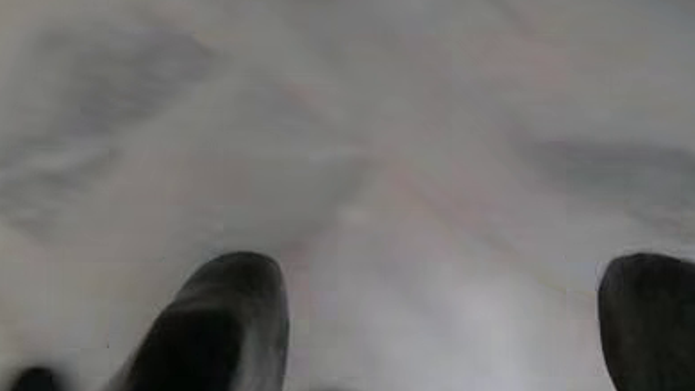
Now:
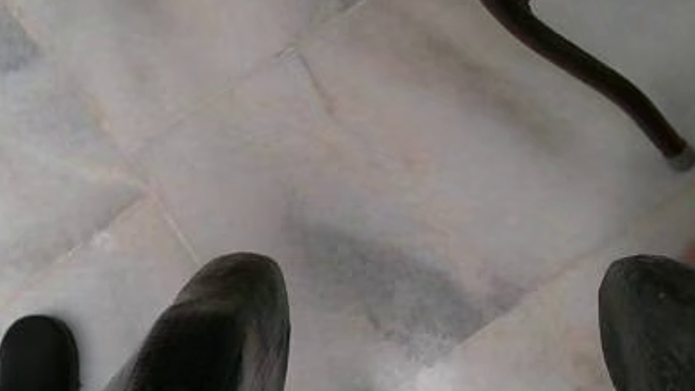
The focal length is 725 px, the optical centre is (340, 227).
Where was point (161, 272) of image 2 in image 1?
[415, 228]
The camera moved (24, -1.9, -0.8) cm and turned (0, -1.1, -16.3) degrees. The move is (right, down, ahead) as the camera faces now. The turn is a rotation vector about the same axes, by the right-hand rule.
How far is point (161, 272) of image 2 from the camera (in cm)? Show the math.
In image 1: (415, 228)
Lens distortion: small
With the camera's turn undone = (415, 228) rotated by (0, 1.1, 16.3) degrees = (426, 251)
Disparity in x = 426 - 161 = 265 px
Pixels from centre = 426 - 340 = 86 px
Depth = (focal length * move right - pixels from centre * move ahead) / disparity = (725 * 24 - 86 * (-0.8)) / 265 = (17400 - (-68.8)) / 265 = 17468.8 / 265 = 65.9 cm
